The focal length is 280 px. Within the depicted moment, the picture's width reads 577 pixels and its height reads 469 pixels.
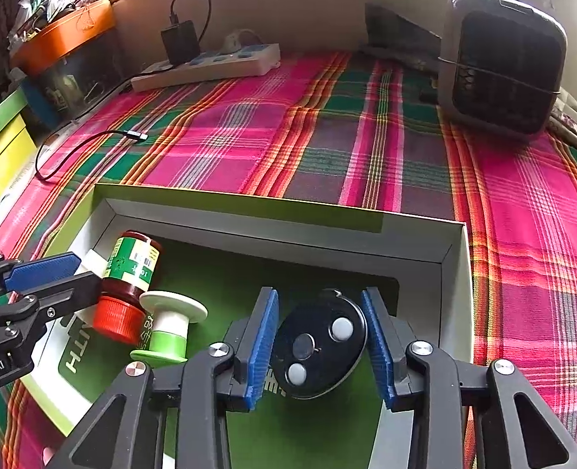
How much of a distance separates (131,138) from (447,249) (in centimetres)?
31.3

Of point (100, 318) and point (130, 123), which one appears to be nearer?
point (100, 318)

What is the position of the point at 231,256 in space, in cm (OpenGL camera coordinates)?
(-3.3, -1.2, -15.9)

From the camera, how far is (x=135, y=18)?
386 millimetres

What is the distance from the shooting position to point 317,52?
1.202 ft

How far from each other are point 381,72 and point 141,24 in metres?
0.49

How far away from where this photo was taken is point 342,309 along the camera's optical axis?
10.6 cm

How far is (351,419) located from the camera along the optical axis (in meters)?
0.10

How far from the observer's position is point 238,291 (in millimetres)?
145

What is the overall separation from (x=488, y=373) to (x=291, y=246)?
11.2 cm

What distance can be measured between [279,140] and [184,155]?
8.7 centimetres

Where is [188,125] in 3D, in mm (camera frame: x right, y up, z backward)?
(-106, 111, -264)

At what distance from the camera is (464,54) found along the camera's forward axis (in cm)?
16.0

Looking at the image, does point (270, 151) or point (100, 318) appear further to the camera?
point (270, 151)

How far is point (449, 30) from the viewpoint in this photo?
0.518 feet

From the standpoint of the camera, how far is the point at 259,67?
320 millimetres

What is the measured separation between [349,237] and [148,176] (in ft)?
0.61

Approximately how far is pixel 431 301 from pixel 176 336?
0.397ft

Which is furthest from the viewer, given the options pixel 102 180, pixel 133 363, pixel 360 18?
pixel 360 18

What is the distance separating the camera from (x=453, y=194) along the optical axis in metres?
0.17

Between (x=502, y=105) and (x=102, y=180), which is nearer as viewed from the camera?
(x=502, y=105)

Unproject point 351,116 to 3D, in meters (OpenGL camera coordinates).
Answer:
(0.053, 0.103, -0.227)

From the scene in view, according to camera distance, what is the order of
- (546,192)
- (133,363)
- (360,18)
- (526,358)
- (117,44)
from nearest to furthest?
(133,363), (526,358), (546,192), (360,18), (117,44)
